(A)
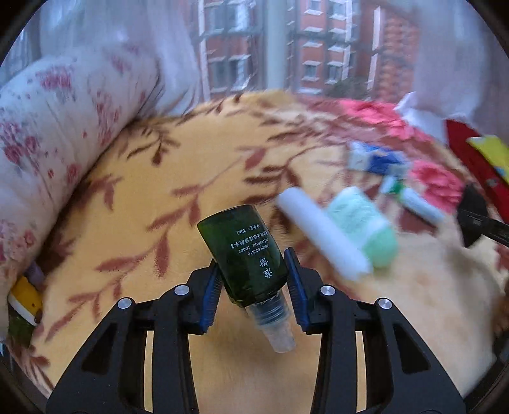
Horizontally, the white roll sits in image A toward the right.
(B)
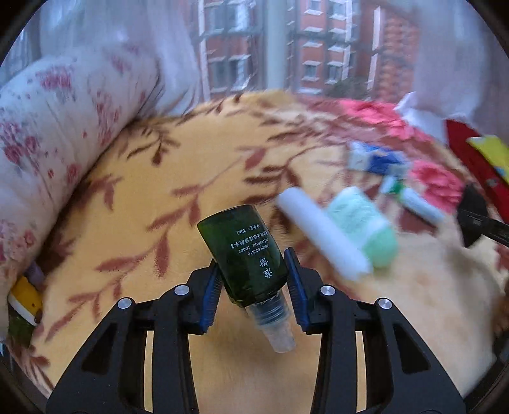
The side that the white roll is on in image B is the right.
